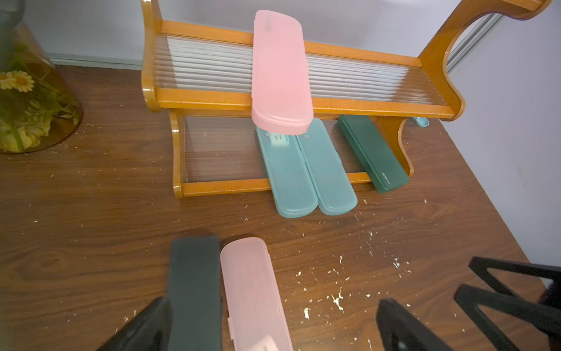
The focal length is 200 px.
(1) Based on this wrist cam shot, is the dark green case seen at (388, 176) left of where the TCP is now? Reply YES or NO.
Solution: NO.
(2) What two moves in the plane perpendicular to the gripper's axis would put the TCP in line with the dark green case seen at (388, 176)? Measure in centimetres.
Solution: Right: 22.5 centimetres / down: 7.4 centimetres.
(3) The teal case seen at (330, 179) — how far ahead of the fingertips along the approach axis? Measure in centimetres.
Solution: 28.1 centimetres.
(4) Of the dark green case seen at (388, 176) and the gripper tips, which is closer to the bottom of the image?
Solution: The gripper tips.
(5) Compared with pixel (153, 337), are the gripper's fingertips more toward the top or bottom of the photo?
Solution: Top.
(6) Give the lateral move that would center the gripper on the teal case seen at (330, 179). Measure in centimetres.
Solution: Right: 9.5 centimetres.
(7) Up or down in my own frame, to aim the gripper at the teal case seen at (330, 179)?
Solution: Down.
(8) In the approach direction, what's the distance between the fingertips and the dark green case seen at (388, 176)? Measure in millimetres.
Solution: 314 millimetres.
